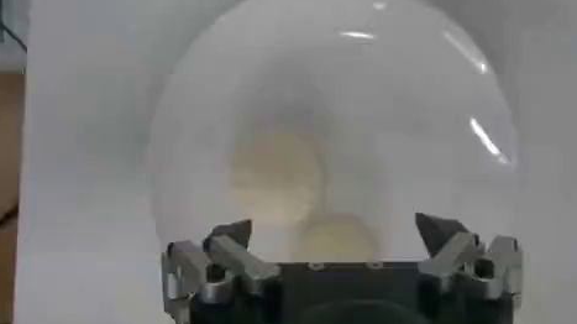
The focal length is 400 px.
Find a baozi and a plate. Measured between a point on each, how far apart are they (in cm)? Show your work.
Baozi: pixel (337, 241), depth ≈ 35.4 cm
Plate: pixel (413, 95), depth ≈ 35.4 cm
Offset across the image ≈ 14.4 cm
Depth offset = 35.4 - 35.4 = 0.0 cm
Straight-line distance = √(offset across the image² + depth offset²) = √(14.4² + 0.0²) = 14.4 cm
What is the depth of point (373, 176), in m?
0.356
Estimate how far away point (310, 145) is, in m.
0.346
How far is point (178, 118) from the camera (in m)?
0.318
